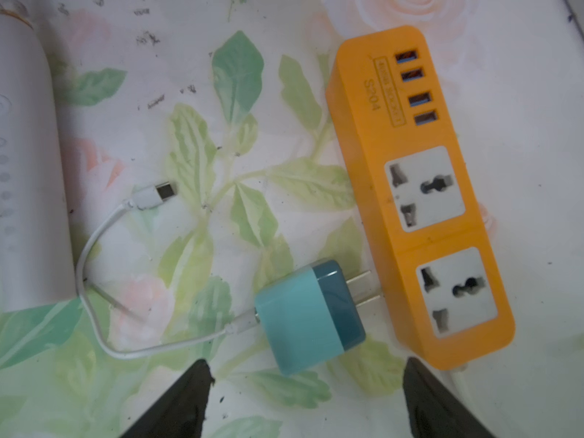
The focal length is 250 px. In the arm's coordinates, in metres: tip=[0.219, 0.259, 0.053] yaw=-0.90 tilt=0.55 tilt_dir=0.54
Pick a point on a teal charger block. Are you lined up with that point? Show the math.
Teal charger block: at (306, 307)
Spot straight below the gripper: (304, 348)
Gap right in the picture ~ 0.000 m
Gap up in the picture ~ 0.018 m
Picture right, in the arm's axes = (cos(yaw), sin(yaw)) = (cos(-0.90), sin(-0.90)) = (0.622, -0.783)
Picture up, in the arm's axes = (-sin(yaw), cos(yaw)) = (0.783, 0.622)
Move = gap right * picture right + gap up * picture up = 0.000 * (0.622, -0.783) + 0.018 * (0.783, 0.622) = (0.014, 0.011) m
Goal = tip + move = (0.219, 0.259) + (0.014, 0.011) = (0.233, 0.270) m
Distance to move = sqrt(0.014**2 + 0.011**2) = 0.018 m
Lined up (within 0.02 m)? 0.018 < 0.02, so yes
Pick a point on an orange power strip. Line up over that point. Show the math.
Orange power strip: at (449, 311)
Spot straight below the gripper: (304, 348)
Gap right in the picture ~ 0.066 m
Gap up in the picture ~ 0.016 m
Picture right, in the arm's axes = (cos(yaw), sin(yaw)) = (cos(-0.90), sin(-0.90)) = (0.622, -0.783)
Picture up, in the arm's axes = (-sin(yaw), cos(yaw)) = (0.783, 0.622)
Move = gap right * picture right + gap up * picture up = 0.066 * (0.622, -0.783) + 0.016 * (0.783, 0.622) = (0.054, -0.042) m
Goal = tip + move = (0.219, 0.259) + (0.054, -0.042) = (0.273, 0.217) m
Distance to move = sqrt(0.054**2 + (-0.042)**2) = 0.068 m
Lined up before the move (within 0.02 m)? 0.068 >= 0.02, so no
